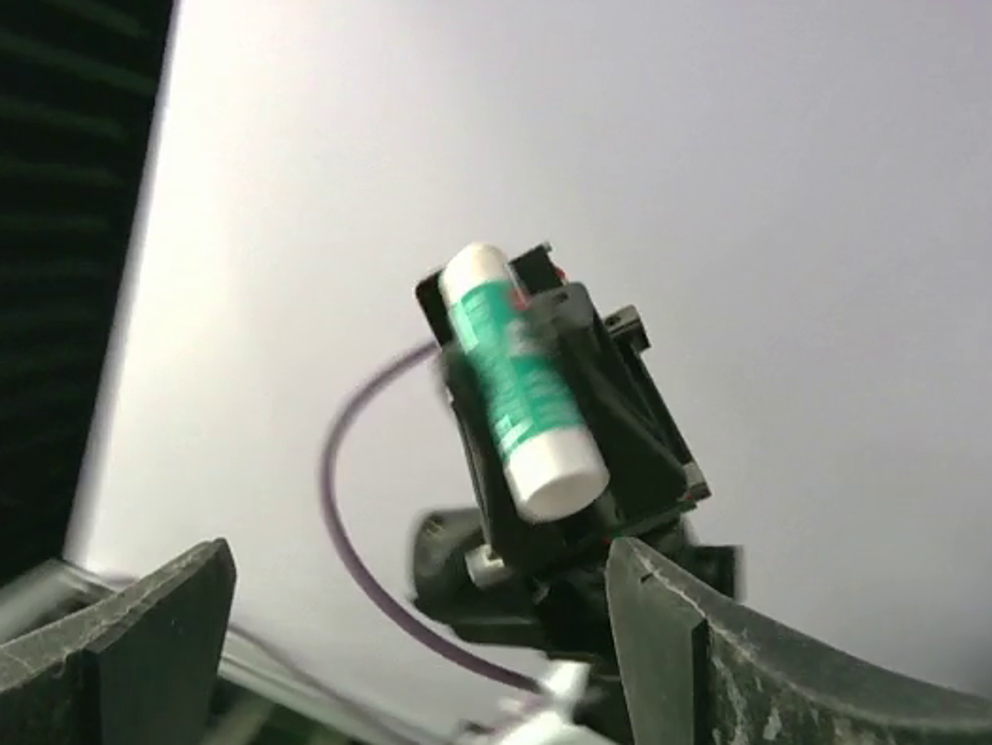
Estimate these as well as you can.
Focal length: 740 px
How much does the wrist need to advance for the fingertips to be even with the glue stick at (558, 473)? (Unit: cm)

The glue stick at (558, 473) is 1.9cm ahead.

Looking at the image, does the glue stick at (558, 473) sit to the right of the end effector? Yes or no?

yes

